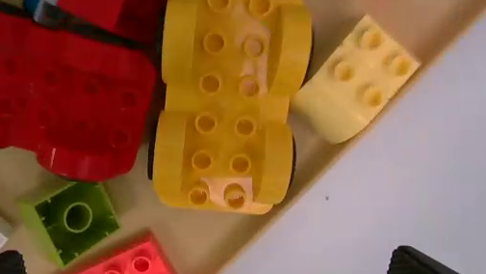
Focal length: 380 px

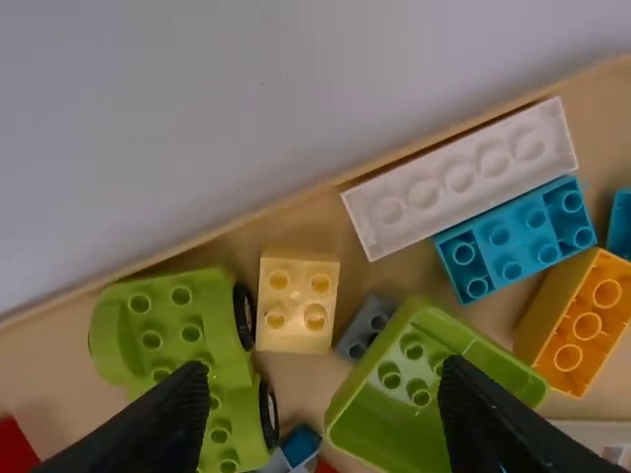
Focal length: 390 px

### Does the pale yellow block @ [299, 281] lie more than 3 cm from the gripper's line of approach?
no

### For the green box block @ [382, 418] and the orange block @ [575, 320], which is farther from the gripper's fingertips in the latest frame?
the orange block

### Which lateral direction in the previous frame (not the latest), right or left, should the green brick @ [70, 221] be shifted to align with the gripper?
right

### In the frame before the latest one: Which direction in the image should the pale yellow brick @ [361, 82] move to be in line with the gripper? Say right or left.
left

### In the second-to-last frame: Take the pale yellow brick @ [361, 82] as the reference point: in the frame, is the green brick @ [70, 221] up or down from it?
down

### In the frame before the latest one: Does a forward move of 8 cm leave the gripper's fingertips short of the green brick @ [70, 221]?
no

